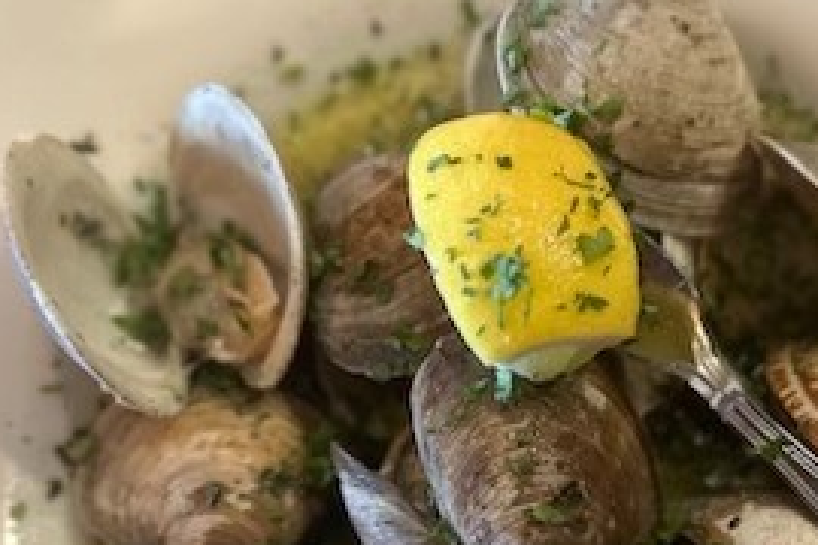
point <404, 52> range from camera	47.4 cm
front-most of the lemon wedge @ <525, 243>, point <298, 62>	the lemon wedge @ <525, 243>
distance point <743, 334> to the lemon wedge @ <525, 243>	8.3 cm
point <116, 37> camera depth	45.5 cm
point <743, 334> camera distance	46.6 cm
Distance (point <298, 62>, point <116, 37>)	3.7 cm
